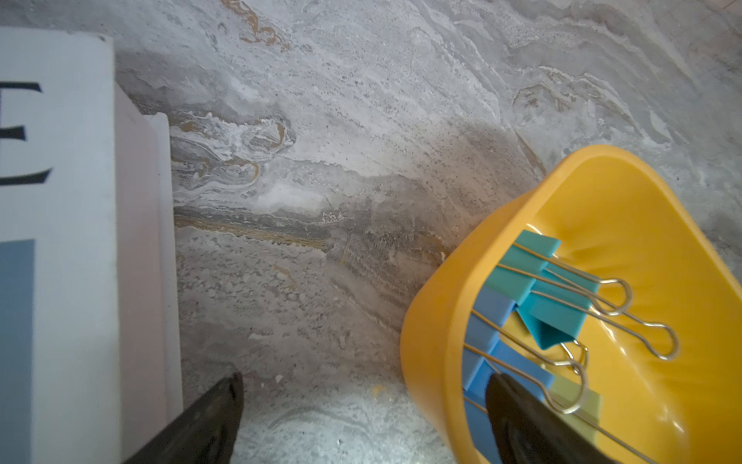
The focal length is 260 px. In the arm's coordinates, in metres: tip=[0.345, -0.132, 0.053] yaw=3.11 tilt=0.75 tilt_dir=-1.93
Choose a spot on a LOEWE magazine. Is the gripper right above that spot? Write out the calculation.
LOEWE magazine: at (72, 201)
Going straight down, the gripper lands at: (344, 358)
Offset right in the picture ≈ -0.094 m
Offset up in the picture ≈ 0.055 m
Picture right, in the arm's axes = (cos(yaw), sin(yaw)) = (cos(3.11), sin(3.11)) = (-1.000, 0.032)
Picture up, in the arm's axes = (-sin(yaw), cos(yaw)) = (-0.032, -1.000)
Move = offset right * picture right + offset up * picture up = -0.094 * (-1.000, 0.032) + 0.055 * (-0.032, -1.000) = (0.092, -0.058) m
New position = tip + move = (0.345, -0.132) + (0.092, -0.058) = (0.437, -0.190) m
Distance to move = sqrt(0.092^2 + (-0.058)^2) = 0.109 m
Lined up (within 0.02 m)? 0.109 >= 0.02, so no
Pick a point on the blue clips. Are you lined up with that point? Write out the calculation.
Blue clips: at (485, 318)
Going straight down, the gripper lands at: (344, 358)
Offset right in the picture ≈ 0.067 m
Offset up in the picture ≈ 0.018 m
Picture right, in the arm's axes = (cos(yaw), sin(yaw)) = (cos(3.11), sin(3.11)) = (-1.000, 0.032)
Picture up, in the arm's axes = (-sin(yaw), cos(yaw)) = (-0.032, -1.000)
Move = offset right * picture right + offset up * picture up = 0.067 * (-1.000, 0.032) + 0.018 * (-0.032, -1.000) = (-0.068, -0.016) m
New position = tip + move = (0.345, -0.132) + (-0.068, -0.016) = (0.277, -0.148) m
Distance to move = sqrt((-0.068)^2 + (-0.016)^2) = 0.070 m
Lined up (within 0.02 m)? 0.070 >= 0.02, so no
